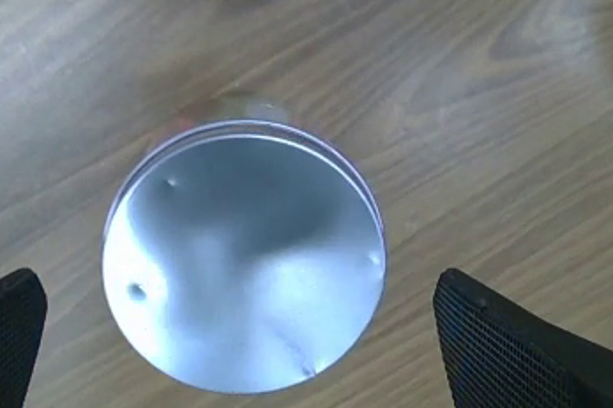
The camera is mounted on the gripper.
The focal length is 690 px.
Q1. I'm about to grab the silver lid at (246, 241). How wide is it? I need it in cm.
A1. About 8 centimetres.

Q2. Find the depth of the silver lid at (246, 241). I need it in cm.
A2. I'd say 20 centimetres.

